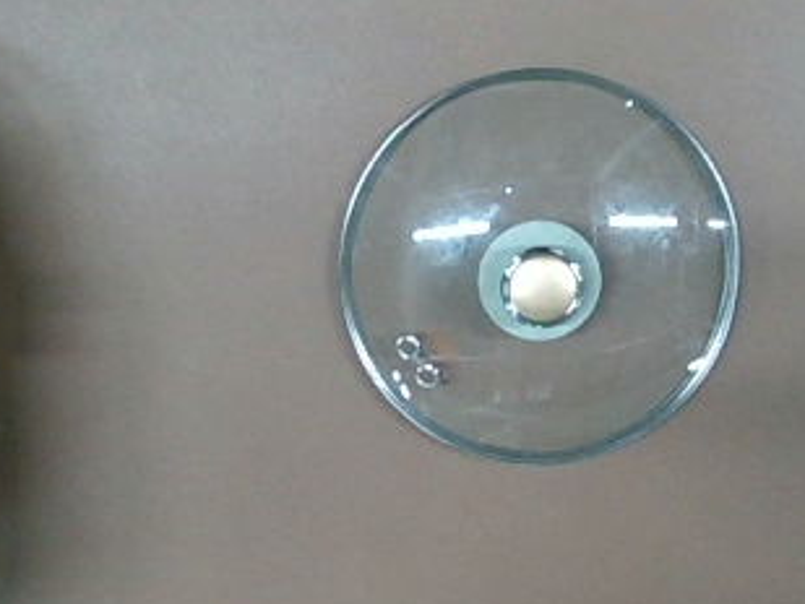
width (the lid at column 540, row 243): 24 centimetres.
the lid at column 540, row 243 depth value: 56 centimetres.
